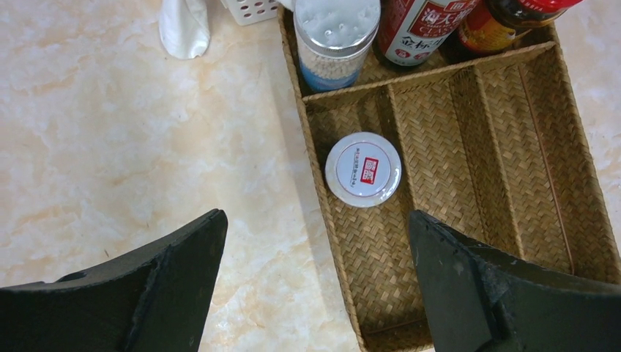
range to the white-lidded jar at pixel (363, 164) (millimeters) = 257
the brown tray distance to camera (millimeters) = 313
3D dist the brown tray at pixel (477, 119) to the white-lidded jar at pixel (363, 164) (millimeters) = 143
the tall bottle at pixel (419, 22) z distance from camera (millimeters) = 244
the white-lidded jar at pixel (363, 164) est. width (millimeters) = 61
